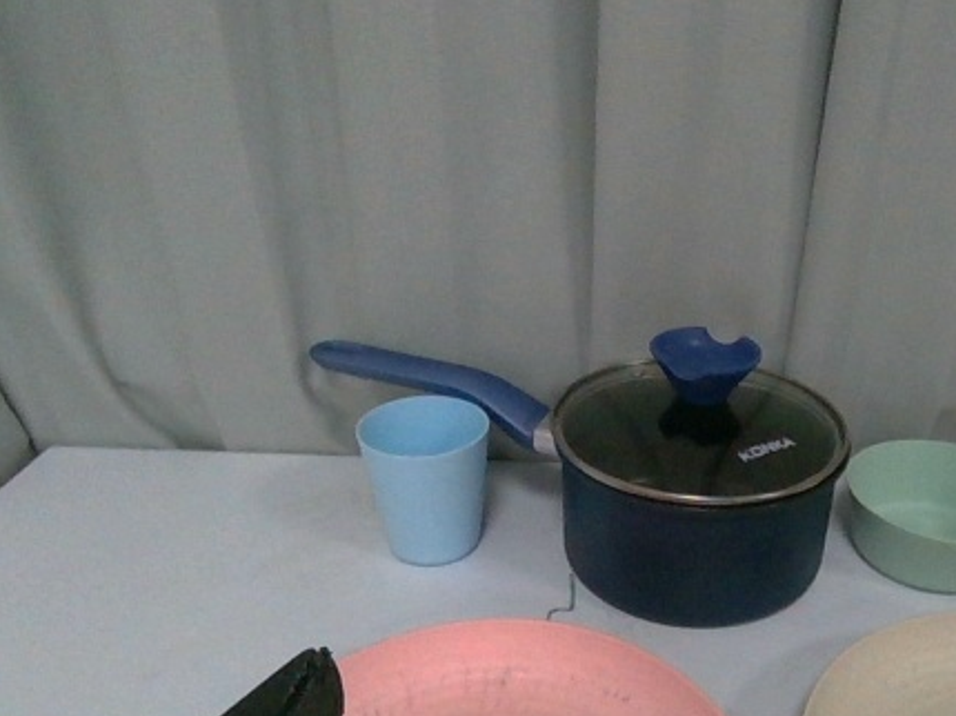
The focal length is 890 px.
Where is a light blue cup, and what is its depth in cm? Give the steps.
Location: (427, 512)
Edge pixels: (422, 396), (422, 563)
Apparent span = 563 - 396 = 167 px
True span ≈ 10.3 cm
Distance = focal length * true span / apparent span = 890 * 10.3 / 167 = 54.9 cm
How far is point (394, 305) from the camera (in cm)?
56.3
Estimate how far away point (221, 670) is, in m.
0.471
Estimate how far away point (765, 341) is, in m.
0.579
